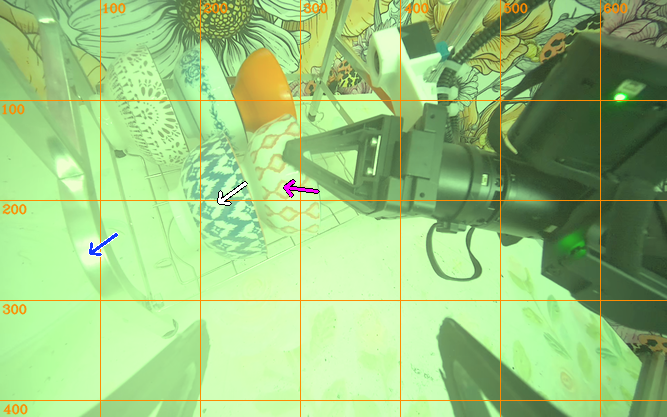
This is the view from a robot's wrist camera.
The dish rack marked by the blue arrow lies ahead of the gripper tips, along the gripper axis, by 0.041 m.
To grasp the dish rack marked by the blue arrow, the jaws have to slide left.
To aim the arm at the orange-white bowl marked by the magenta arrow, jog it 0.029 m to the left and 0.013 m up.
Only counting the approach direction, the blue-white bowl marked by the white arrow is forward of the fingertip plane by 0.089 m.
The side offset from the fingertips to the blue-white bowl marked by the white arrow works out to 0.073 m to the left.
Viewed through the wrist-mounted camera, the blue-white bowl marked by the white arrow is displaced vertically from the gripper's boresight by 0.011 m up.
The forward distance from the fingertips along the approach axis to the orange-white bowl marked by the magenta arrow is 0.111 m.
